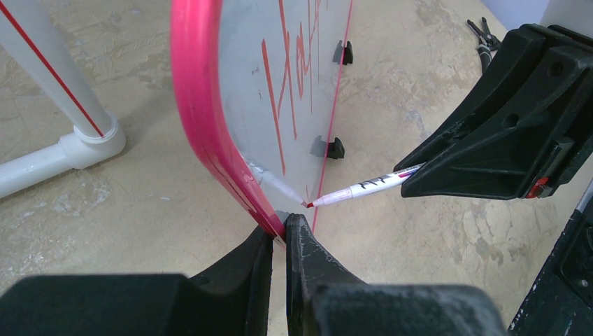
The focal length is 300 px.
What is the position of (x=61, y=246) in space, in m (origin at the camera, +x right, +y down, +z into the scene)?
(-0.213, 0.067, 0.263)

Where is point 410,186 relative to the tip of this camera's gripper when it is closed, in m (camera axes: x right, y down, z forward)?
(0.084, -0.013, 0.062)

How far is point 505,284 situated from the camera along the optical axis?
39.3 centimetres

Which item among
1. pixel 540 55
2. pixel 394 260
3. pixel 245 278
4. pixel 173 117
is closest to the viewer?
pixel 245 278

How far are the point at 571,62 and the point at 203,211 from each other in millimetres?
302

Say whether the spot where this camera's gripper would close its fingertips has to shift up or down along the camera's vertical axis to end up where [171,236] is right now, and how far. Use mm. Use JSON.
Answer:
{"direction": "down", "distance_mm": 40}

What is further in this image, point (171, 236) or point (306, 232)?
point (171, 236)

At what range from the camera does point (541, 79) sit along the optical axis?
16.5 centimetres

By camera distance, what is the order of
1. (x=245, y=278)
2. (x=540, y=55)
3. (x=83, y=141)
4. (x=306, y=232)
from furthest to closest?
(x=83, y=141), (x=540, y=55), (x=306, y=232), (x=245, y=278)

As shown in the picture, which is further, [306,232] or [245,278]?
[306,232]

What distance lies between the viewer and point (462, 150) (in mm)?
193

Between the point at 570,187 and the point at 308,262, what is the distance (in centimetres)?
60.1

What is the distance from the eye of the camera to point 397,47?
47.4 centimetres

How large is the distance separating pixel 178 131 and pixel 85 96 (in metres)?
0.120

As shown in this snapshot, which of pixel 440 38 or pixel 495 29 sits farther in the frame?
pixel 495 29

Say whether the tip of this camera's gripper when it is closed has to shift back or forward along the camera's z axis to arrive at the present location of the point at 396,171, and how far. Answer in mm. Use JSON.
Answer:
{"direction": "forward", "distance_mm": 75}

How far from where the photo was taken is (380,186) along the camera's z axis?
213 mm

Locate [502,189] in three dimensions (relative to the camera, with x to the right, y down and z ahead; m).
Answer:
(0.141, 0.013, 0.208)

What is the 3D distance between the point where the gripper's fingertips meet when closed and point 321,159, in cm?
19.9

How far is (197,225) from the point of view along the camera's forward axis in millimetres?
303

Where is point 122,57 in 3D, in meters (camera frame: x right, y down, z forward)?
(-0.202, -0.128, 0.336)

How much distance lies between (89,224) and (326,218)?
0.238 m

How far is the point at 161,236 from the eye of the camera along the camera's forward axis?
0.290 metres

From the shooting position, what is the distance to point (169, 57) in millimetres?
352

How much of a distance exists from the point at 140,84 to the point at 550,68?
36.0cm

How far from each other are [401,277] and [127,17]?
447 millimetres

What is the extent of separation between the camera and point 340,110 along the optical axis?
15.81 inches
